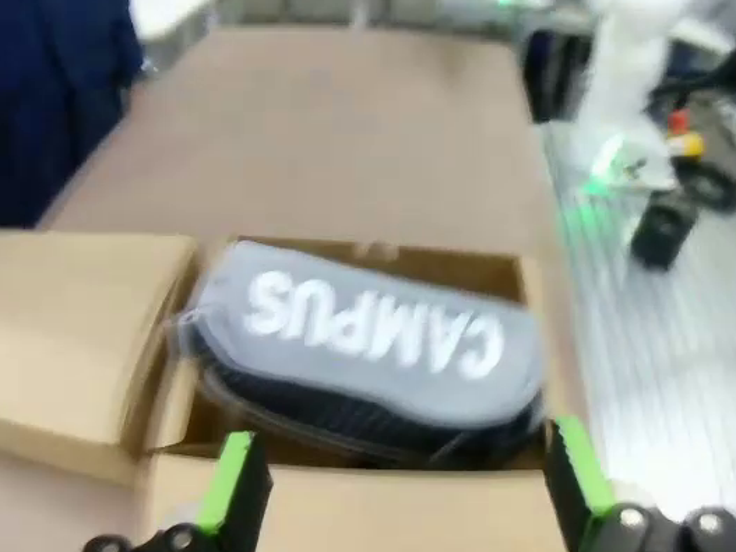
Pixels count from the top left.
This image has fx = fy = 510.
Operator: Could you estimate how much farther pixel (710, 380) is from the camera than pixel (541, 319)?
Robot: 20.4 centimetres farther.
Operator: What's the depth of pixel (154, 274) in this frame?
Robot: 34.8 centimetres from the camera.
Operator: Under 90 centimetres from the camera, pixel (451, 228)? True or false?
Robot: true
Operator: dist pixel (451, 228) to the grey case at (370, 341)?
Robot: About 26.8 centimetres.
